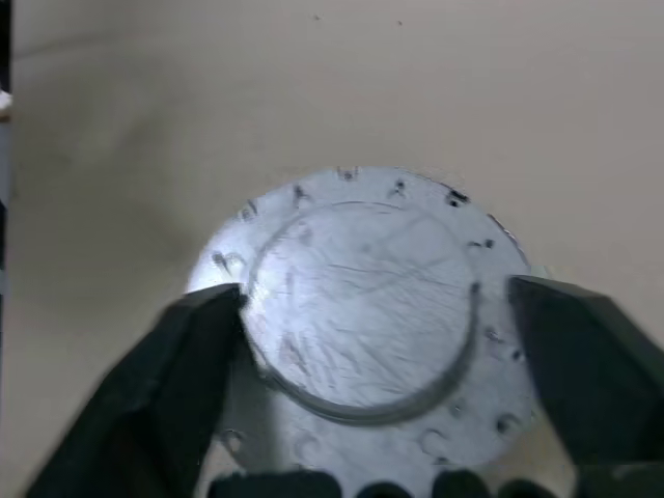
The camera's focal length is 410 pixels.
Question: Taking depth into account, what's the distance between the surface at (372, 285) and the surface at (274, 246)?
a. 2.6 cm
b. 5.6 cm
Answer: a.

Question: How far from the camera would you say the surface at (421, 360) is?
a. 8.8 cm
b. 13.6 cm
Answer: a.

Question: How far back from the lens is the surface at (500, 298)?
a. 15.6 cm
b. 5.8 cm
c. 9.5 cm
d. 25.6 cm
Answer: c.

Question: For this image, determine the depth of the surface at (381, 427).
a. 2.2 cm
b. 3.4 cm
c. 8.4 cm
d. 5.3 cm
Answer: c.

